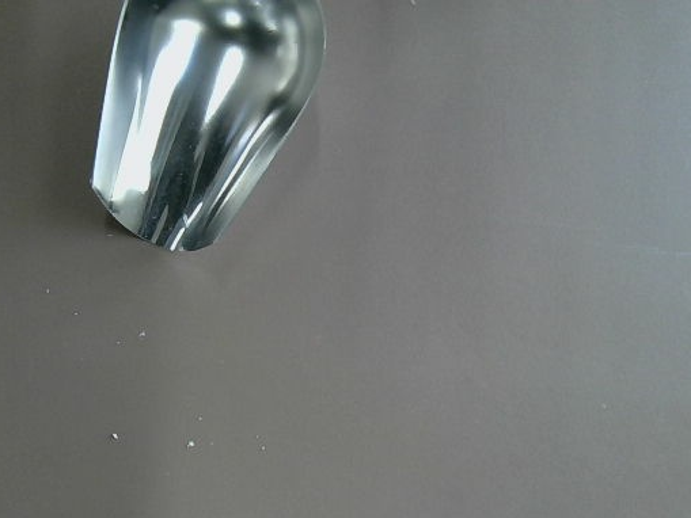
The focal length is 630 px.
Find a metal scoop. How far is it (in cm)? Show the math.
Position in the image: (201, 122)
Opposite edges: (104, 101), (288, 133)
Size in pixels = √((288 − 104)² + (133 − 101)²) = 187 px
True size ≈ 8.9 cm
Distance = focal length × true size / size in pixels = 630 × 8.9 / 187 = 30.0 cm
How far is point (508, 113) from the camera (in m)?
0.335
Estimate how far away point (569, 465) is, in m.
0.335
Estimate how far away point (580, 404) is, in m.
0.335
